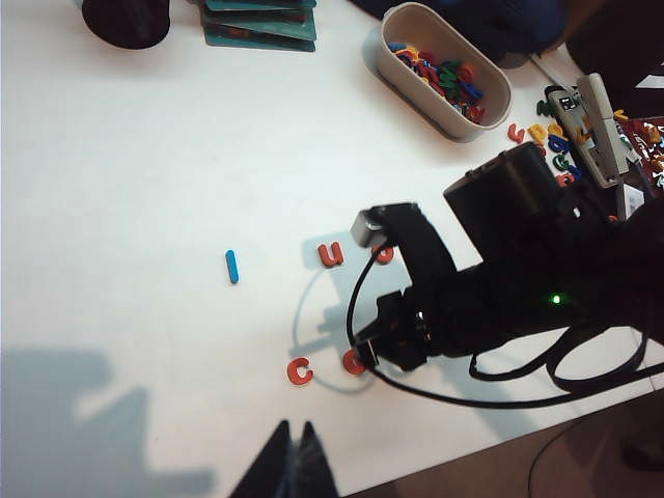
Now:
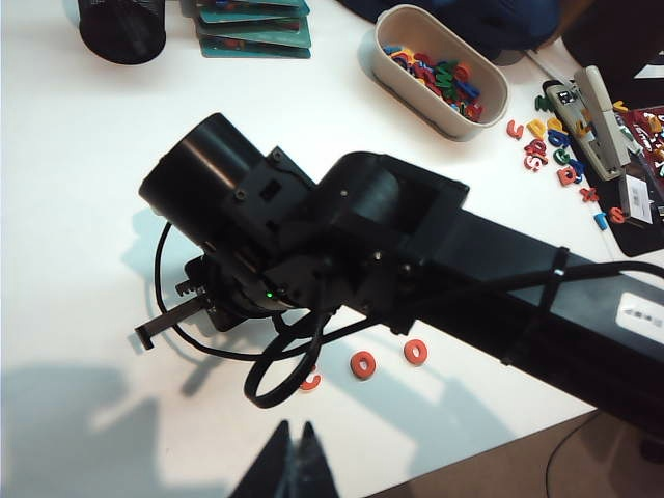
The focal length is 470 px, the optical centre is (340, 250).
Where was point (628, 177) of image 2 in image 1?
[625, 186]
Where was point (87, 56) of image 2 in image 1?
[90, 39]
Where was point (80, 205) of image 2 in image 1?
[76, 190]
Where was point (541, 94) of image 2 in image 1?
[543, 99]
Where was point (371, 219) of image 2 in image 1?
moved
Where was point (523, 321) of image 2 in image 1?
moved
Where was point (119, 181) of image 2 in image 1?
[117, 166]
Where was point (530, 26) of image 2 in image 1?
[536, 30]
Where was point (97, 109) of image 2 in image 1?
[97, 92]
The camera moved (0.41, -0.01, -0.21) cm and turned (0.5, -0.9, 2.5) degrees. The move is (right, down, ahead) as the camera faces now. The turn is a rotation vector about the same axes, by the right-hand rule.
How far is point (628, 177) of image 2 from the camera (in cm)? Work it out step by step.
Same point in image 1: (625, 186)
Lens distortion: small
Corrected for the turn = (625, 186) rotated by (-0.5, 0.9, -2.5) degrees = (632, 177)
Parallax in x = 632 − 628 = 4 px, too small to triangulate
Depth by eye ≈ 67.0 cm
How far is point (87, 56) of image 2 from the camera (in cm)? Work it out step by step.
Same point in image 1: (90, 39)
Lens distortion: small
Corrected for the turn = (90, 39) rotated by (-0.5, 0.9, -2.5) degrees = (92, 56)
Parallax in x = 92 − 87 = 5 px, too small to triangulate
Depth by eye ≈ 48.2 cm
